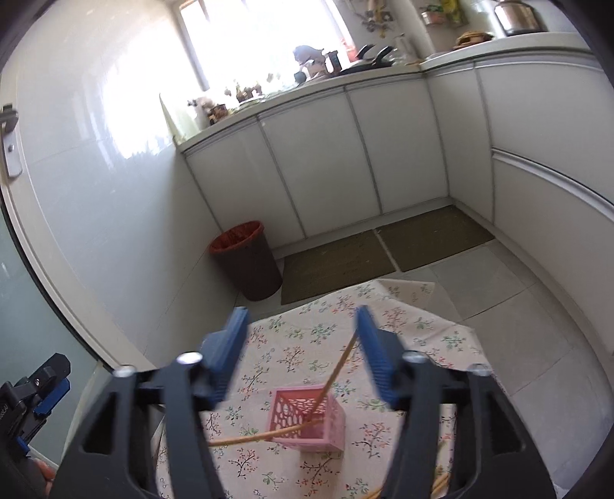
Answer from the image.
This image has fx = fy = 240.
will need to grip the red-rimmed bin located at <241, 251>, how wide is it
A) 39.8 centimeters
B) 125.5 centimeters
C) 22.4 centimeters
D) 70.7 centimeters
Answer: C
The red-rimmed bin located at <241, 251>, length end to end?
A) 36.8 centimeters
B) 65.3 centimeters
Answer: A
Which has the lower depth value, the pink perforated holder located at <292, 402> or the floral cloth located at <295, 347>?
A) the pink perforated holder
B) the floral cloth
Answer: A
